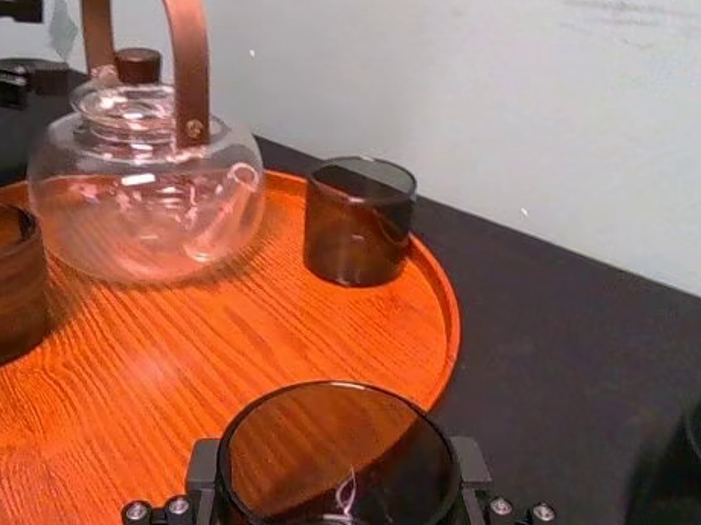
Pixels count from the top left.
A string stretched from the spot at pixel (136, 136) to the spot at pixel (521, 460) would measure 253 mm.
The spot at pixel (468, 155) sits 481 mm from the camera.
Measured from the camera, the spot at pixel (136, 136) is 321 mm away.
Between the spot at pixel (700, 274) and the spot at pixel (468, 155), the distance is 181 mm.
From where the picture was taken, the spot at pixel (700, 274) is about 411 mm away.
